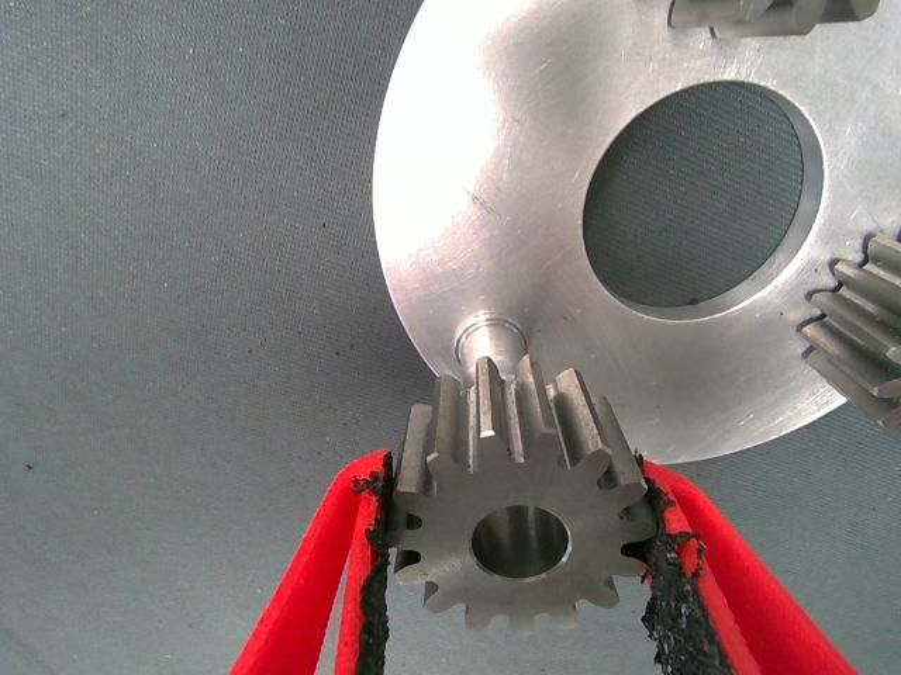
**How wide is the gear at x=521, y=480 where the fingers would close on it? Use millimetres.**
39 mm or so.

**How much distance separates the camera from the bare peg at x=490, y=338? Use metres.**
0.124 m.

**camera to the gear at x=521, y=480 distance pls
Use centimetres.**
Roughly 7.8 cm.

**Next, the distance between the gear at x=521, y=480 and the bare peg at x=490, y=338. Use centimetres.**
Around 5.0 cm.

